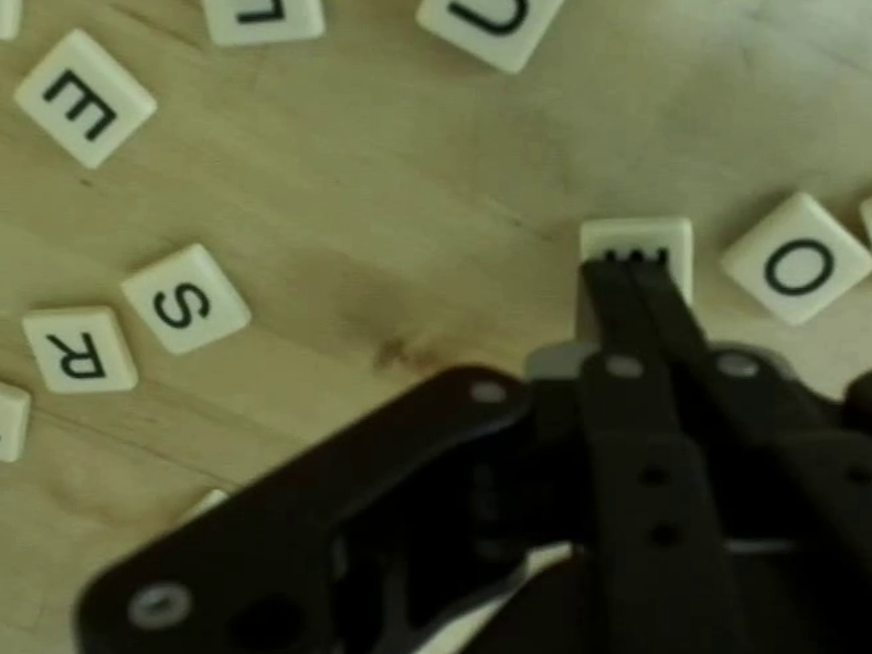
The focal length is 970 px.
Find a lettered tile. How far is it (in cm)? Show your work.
Pixel: (798, 260)
Opposite edges: (756, 298), (841, 226)
Size in pixels = sqrt((841 - 756)**2 + (298 - 226)**2) = 111 px
Physical size ~ 1.9 cm
Distance from the camera = focal length * physical size / size in pixels = 970 * 1.9 / 111 = 16.6 cm
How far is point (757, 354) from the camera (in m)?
0.128
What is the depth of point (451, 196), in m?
0.172
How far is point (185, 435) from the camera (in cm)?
20.7
